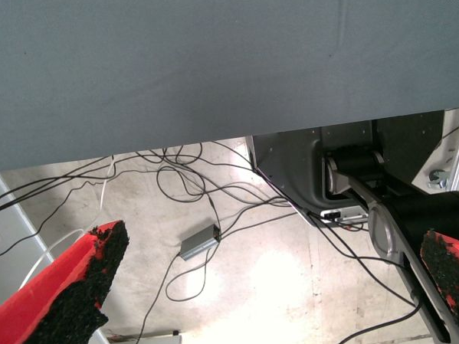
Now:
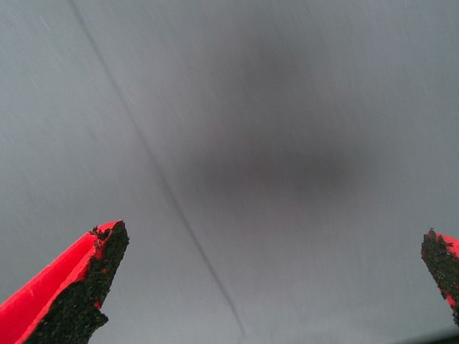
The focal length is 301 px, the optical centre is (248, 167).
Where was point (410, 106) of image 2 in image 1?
out of view
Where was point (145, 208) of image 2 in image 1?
out of view
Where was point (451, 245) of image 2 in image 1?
on the gripper
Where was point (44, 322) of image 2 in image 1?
on the gripper
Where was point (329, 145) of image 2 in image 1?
out of view
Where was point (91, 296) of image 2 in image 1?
on the gripper
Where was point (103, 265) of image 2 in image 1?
on the gripper
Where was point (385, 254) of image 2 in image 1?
out of view
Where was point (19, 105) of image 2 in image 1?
out of view
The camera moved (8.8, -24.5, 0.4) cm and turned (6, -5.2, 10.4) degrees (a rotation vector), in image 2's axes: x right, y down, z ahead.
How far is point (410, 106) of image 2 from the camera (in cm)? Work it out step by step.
In image 1: out of view, so can't triangulate
Depth ≈ 18.7 cm
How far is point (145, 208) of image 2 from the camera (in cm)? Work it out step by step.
In image 1: out of view, so can't triangulate
Depth ≈ 20.7 cm
